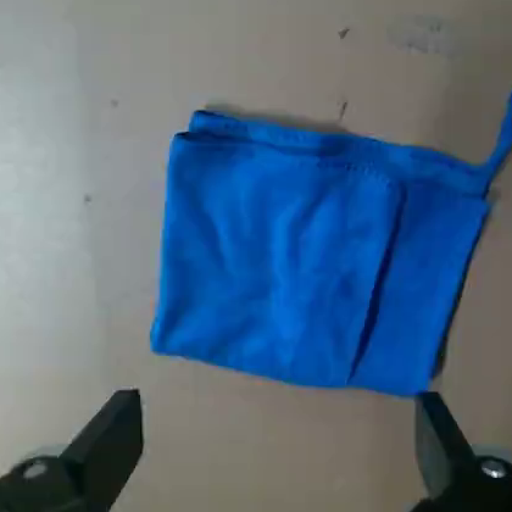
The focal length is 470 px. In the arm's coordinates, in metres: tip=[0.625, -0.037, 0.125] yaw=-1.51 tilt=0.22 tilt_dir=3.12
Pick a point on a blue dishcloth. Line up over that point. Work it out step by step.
Blue dishcloth: pixel (318, 248)
Spot straight below the gripper: (296, 264)
Error right in the image ≈ 0.013 m
Error up in the image ≈ 0.009 m
Image right, in the arm's axes = (cos(yaw), sin(yaw)) = (cos(-1.51), sin(-1.51)) = (0.061, -0.998)
Image up, in the arm's axes = (-sin(yaw), cos(yaw)) = (0.998, 0.061)
Move = error right × image right + error up × image up = 0.013 × (0.061, -0.998) + 0.009 × (0.998, 0.061) = (0.010, -0.012) m
Goal = tip + move = (0.625, -0.037) + (0.010, -0.012) = (0.635, -0.049) m
Distance to move = √(0.010² + (-0.012)²) = 0.016 m
Lined up already (within 0.02 m)? 0.016 < 0.02, so yes
